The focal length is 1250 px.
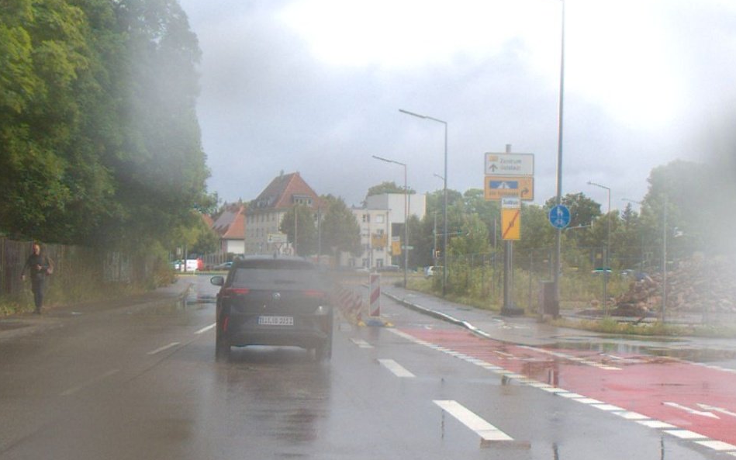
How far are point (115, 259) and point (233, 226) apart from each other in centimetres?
3804

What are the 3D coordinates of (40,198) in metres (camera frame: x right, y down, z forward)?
(-7.96, -0.73, 30.22)

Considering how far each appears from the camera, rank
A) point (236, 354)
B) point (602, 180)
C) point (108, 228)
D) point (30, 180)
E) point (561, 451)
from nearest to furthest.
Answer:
point (236, 354)
point (30, 180)
point (561, 451)
point (602, 180)
point (108, 228)

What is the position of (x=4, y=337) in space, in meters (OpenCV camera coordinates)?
(-7.08, 1.98, 24.15)

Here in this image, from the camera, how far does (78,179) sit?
114 feet

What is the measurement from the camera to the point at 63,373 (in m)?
16.3

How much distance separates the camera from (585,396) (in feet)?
47.1

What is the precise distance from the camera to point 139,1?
4798 centimetres

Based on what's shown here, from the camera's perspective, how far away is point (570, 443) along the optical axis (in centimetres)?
3331

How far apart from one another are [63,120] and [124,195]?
18875 millimetres

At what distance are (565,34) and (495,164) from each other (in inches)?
288

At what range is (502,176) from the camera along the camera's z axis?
4033 centimetres

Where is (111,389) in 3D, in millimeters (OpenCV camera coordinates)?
(-2965, 1755, 14367)

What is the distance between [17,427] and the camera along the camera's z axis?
36.4ft

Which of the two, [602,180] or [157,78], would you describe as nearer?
[602,180]

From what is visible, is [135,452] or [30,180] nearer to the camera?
[135,452]

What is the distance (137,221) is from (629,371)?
31937mm

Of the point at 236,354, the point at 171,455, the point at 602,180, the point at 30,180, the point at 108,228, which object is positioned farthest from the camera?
the point at 108,228

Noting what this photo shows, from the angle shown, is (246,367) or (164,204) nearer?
(246,367)

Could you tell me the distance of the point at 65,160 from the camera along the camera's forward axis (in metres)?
29.3

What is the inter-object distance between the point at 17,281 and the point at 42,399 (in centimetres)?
2452

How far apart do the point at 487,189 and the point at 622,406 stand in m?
27.1

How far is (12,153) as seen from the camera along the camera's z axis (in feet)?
88.5
